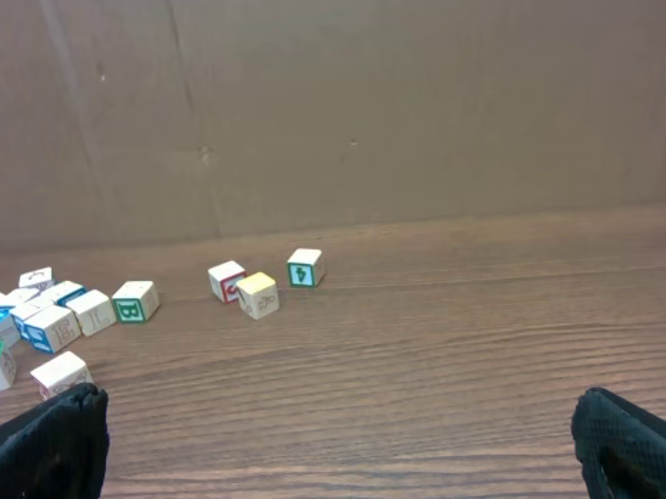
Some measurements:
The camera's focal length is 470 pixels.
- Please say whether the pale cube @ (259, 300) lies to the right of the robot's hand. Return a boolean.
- False
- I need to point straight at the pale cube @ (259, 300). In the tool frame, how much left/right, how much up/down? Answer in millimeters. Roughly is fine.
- Left by 92 mm; down by 169 mm.
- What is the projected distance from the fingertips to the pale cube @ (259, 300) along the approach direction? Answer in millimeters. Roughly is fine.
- Approx. 312 mm.
